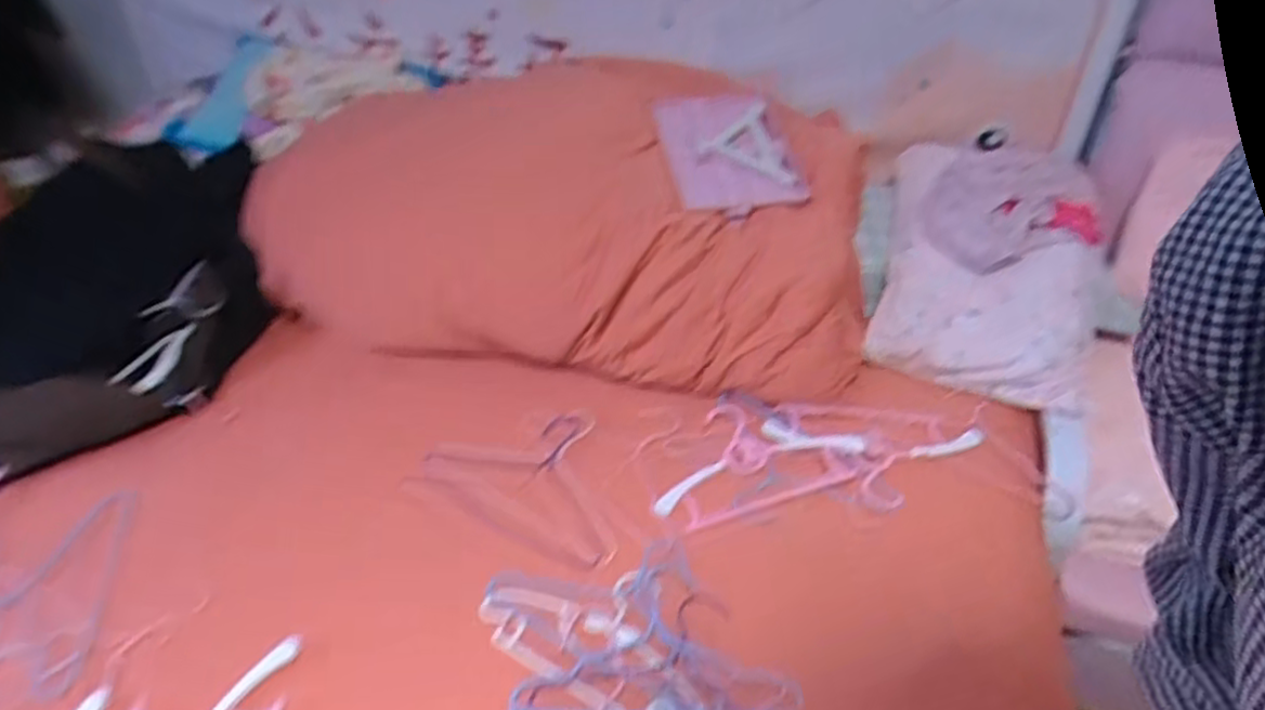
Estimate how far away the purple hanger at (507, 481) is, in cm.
101.0
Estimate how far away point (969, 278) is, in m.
1.11
